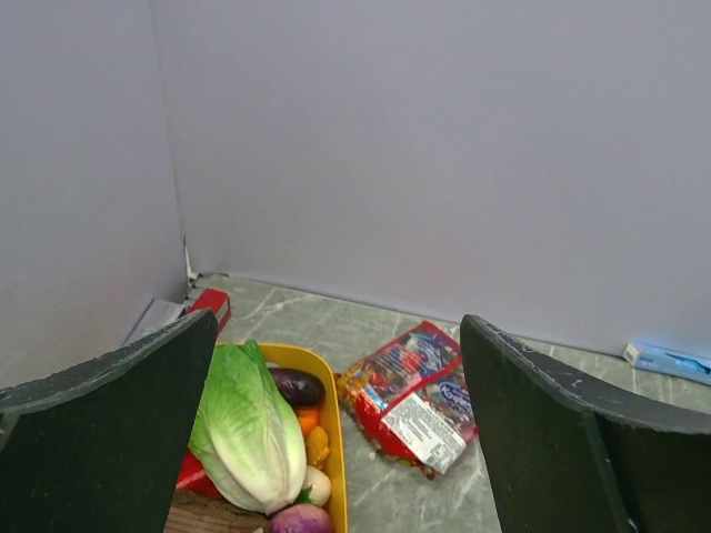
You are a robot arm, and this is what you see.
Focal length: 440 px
(1) Estimate, in the real 3D scene, the distance from the surface at x=18, y=498 to the surface at x=444, y=172.
Solution: 59.1 cm
(2) Next: the surface at x=663, y=98 or the surface at x=263, y=156, which is closer to the camera?
Solution: the surface at x=663, y=98
(3) Is the surface at x=18, y=498 further away from the camera than the surface at x=444, y=172? Yes or no?
Solution: no
(4) What's the spatial distance between the surface at x=263, y=156 and the surface at x=663, y=98?
Solution: 50.8 cm
(5) Find the real distance, not the image one, between the surface at x=51, y=101 and the surface at x=256, y=234.
Solution: 36.9 cm
(6) Which is closer to the camera if you compare the surface at x=256, y=234 and the surface at x=331, y=493?
Solution: the surface at x=331, y=493
